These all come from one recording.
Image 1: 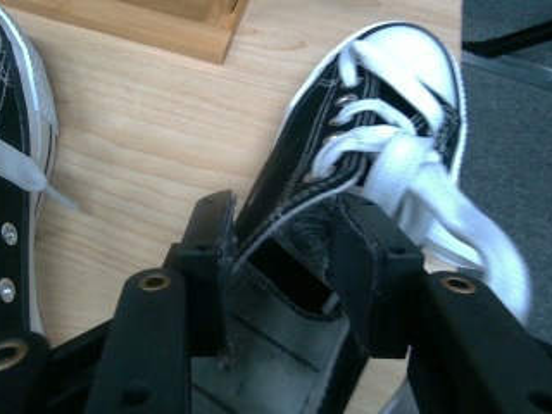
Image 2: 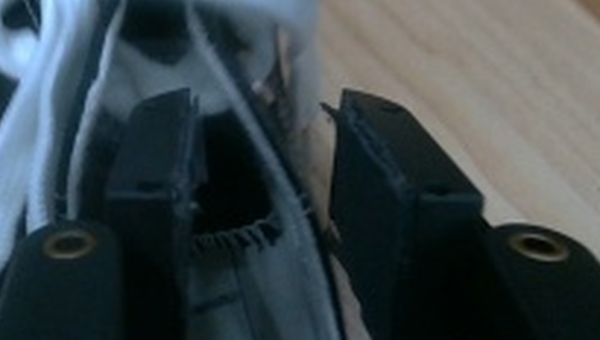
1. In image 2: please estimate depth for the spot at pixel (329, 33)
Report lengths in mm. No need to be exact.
199 mm.
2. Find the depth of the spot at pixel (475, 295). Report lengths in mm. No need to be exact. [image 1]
69 mm.
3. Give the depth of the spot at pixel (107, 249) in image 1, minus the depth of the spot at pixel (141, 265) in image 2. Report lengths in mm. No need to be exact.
98 mm.
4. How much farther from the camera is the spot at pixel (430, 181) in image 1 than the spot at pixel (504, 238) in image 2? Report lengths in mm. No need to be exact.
46 mm.
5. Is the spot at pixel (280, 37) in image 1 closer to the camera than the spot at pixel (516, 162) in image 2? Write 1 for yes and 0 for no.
0
